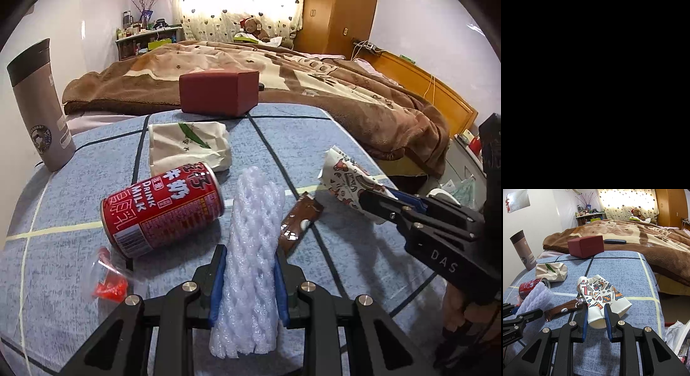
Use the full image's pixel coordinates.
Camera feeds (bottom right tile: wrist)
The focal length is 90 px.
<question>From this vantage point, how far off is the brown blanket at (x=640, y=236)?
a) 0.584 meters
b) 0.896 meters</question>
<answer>a</answer>
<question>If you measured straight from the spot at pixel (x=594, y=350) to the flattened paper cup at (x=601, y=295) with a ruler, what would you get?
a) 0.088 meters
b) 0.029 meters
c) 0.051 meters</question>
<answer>a</answer>
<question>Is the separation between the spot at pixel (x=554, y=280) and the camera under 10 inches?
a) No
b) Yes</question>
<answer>b</answer>
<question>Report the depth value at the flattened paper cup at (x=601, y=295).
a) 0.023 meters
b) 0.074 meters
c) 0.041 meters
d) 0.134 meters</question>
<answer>d</answer>
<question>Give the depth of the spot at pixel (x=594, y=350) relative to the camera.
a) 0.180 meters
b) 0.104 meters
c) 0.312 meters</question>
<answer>b</answer>
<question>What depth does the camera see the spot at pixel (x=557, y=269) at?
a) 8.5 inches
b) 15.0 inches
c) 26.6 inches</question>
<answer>a</answer>
